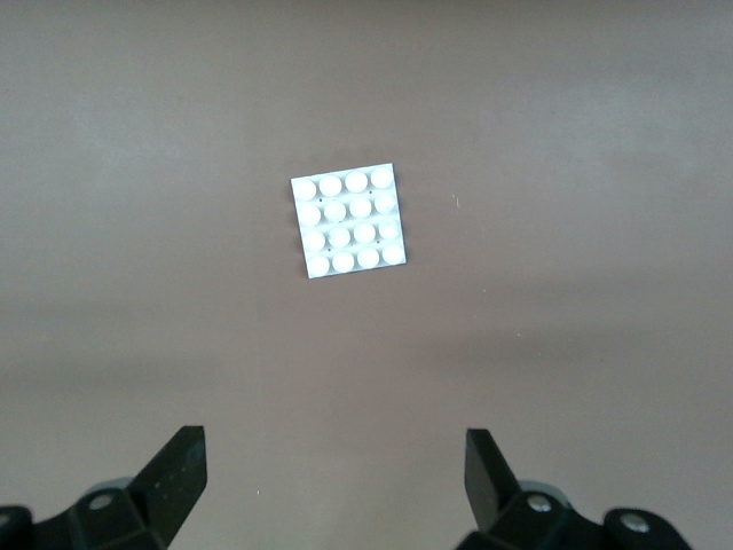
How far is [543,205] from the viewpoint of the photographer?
57.2 centimetres

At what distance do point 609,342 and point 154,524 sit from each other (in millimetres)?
629

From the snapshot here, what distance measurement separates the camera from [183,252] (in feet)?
1.86

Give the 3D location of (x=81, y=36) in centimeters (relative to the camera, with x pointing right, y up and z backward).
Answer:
(-33.8, 28.3, -51.6)

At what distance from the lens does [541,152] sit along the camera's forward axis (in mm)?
560

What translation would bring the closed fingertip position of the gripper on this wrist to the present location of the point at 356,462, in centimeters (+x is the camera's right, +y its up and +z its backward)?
(-0.7, -20.3, -46.3)

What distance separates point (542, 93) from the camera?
0.55 metres

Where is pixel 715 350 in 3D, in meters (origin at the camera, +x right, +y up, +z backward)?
(0.486, -0.103, -0.616)

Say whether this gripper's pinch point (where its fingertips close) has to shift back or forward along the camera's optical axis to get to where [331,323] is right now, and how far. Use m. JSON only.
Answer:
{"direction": "forward", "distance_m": 0.427}

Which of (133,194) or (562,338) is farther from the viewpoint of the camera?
(562,338)

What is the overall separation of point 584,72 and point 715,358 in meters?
0.43

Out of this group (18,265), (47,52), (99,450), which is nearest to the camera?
(47,52)

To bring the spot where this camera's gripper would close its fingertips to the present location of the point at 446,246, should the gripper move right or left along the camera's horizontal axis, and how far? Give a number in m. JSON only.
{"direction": "right", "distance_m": 0.110}

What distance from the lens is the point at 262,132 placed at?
0.54 meters

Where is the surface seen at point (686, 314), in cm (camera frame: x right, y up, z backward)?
(43.8, -5.2, -60.6)

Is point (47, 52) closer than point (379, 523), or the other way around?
point (47, 52)

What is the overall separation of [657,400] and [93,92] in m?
0.85

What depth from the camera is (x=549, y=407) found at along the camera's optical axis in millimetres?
623

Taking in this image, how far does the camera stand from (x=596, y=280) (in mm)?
592

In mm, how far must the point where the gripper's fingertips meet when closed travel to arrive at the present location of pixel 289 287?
429

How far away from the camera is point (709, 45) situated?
0.54 m

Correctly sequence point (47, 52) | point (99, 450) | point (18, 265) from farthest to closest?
point (99, 450) → point (18, 265) → point (47, 52)

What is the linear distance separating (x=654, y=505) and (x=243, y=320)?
0.66 meters

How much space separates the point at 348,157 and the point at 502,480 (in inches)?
19.06

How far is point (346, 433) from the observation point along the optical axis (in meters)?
0.62

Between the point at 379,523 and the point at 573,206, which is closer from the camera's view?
the point at 573,206

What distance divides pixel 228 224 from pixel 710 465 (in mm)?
769
